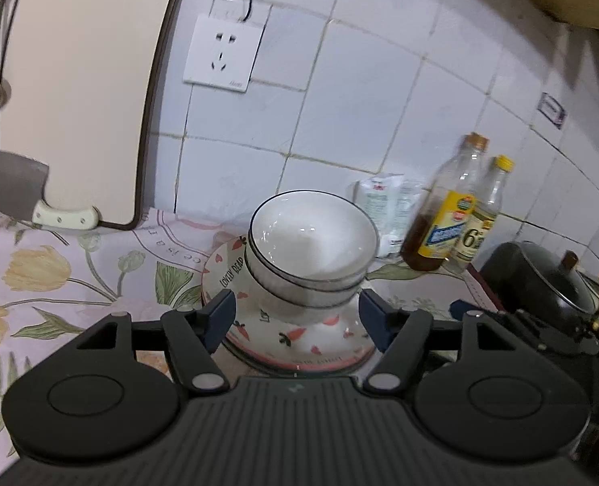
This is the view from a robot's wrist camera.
Operator: Which is further into the scene, the point at 417,100 or the point at 373,240?
Robot: the point at 417,100
Operator: depth of the point at 501,429
Robot: 4 cm
Operator: Determine whether the point at 140,304 or the point at 188,115 is closer to the camera.
Robot: the point at 140,304
Operator: Tell me the distance from the camera to the point at 166,290.
Robot: 32 cm
Operator: what depth is the point at 77,59 at
Robot: 25 cm
